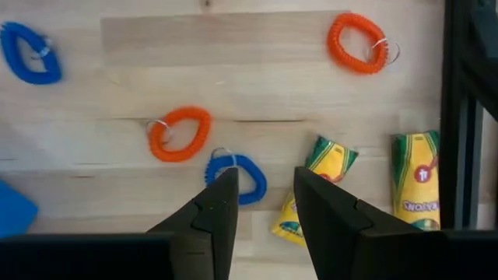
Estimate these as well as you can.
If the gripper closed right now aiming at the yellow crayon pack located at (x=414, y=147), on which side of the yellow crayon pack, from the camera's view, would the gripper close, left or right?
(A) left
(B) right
(A)
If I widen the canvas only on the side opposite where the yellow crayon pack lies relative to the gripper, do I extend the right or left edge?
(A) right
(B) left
(B)
